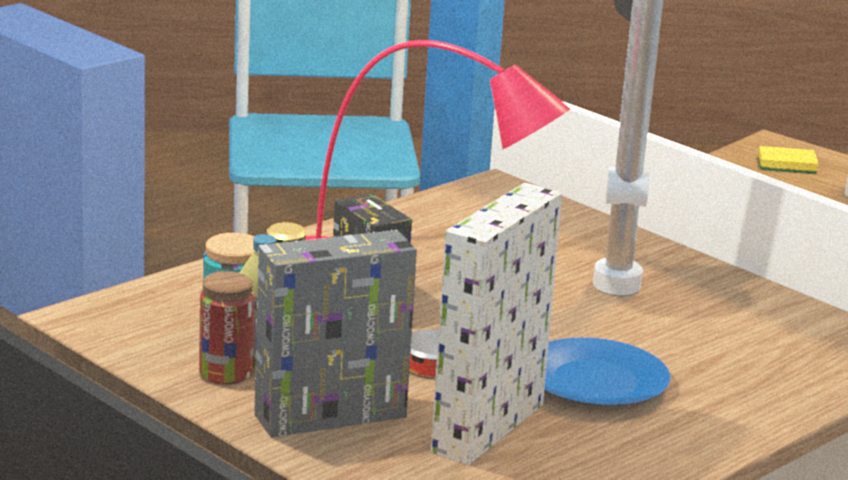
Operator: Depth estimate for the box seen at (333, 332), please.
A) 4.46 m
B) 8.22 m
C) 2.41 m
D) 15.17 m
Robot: C
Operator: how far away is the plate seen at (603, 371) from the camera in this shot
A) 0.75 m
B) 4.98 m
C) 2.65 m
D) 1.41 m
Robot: C
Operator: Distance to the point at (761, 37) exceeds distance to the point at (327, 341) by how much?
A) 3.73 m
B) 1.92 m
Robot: A
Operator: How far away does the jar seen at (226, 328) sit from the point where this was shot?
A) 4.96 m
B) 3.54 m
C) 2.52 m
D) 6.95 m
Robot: C
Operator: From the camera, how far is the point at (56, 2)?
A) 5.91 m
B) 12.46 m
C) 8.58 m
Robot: A
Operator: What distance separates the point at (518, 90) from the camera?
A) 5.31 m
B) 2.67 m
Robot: B
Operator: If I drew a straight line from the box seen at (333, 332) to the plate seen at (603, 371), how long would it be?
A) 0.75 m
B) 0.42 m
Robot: B
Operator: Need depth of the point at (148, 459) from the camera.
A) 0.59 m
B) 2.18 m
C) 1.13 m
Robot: B
